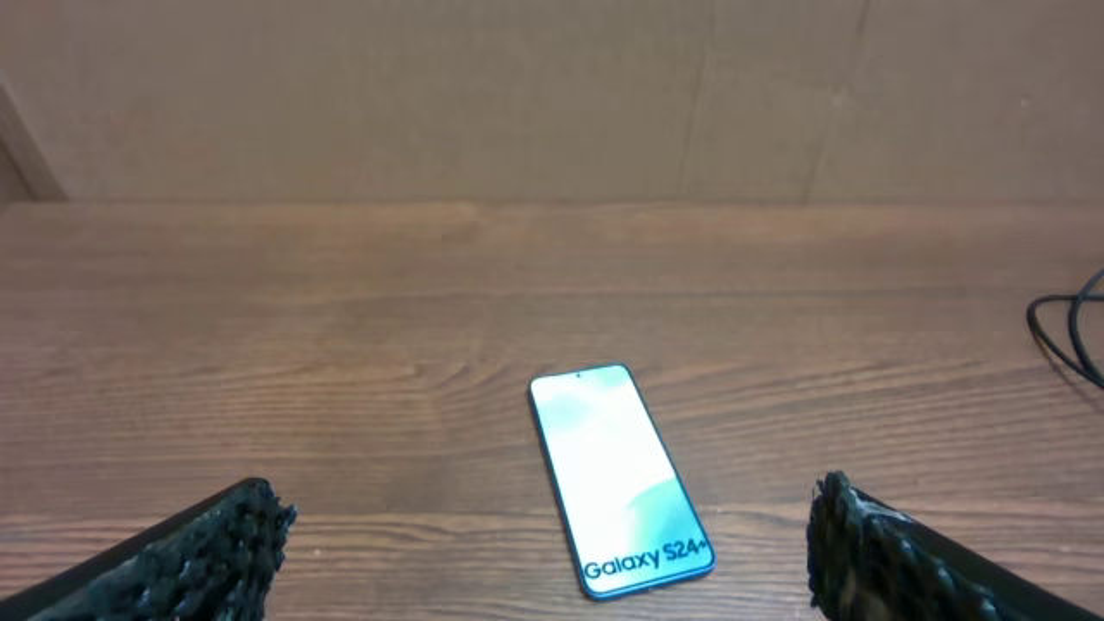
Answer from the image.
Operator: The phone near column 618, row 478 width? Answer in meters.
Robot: My estimate is 0.074 m.
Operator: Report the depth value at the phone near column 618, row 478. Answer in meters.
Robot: The camera is 0.340 m from the phone near column 618, row 478.
